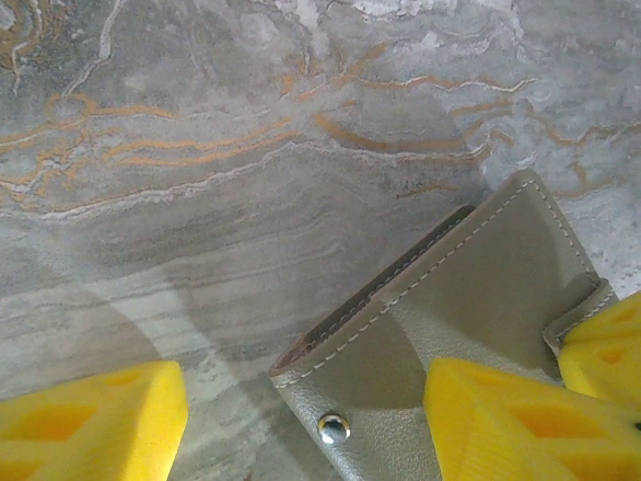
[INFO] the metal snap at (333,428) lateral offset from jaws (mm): right by 6
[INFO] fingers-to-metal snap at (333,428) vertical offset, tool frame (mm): down by 4
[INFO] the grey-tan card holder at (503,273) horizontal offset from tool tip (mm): right by 47
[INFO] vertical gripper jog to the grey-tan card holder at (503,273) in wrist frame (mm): up by 17
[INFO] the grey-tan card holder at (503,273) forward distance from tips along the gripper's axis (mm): 17
